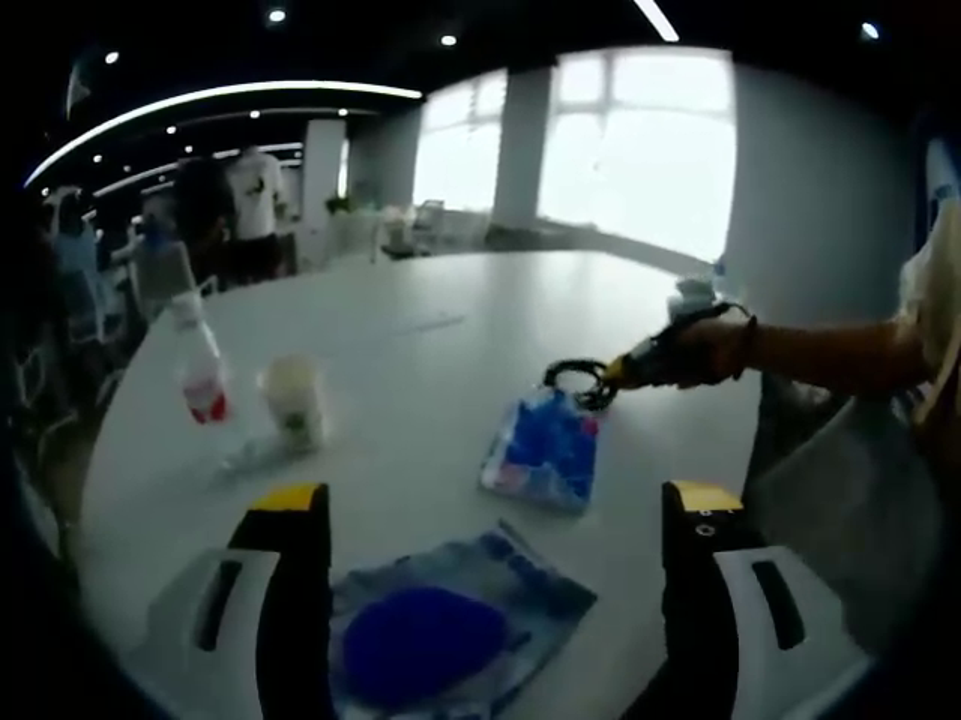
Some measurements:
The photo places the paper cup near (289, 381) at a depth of 10.5 inches.
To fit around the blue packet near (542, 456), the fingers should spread 4.1 inches.
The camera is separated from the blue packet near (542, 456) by 11.5 inches.
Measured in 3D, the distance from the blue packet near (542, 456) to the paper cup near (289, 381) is 10.2 inches.
